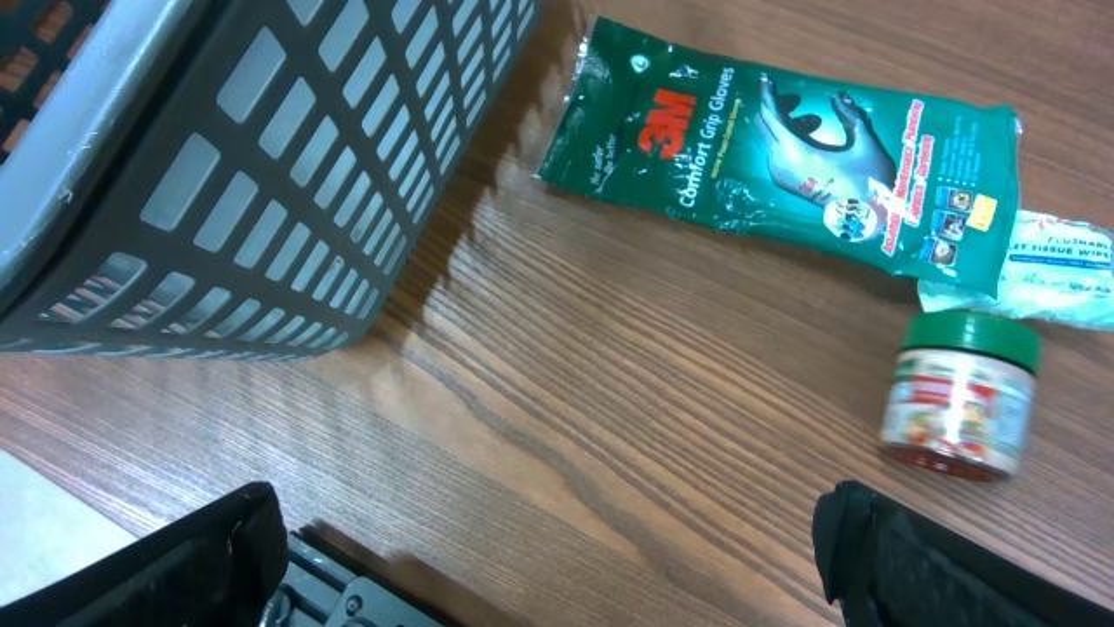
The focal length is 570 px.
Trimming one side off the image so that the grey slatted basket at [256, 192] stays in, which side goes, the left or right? Right.
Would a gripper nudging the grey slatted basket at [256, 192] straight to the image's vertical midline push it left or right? Right.
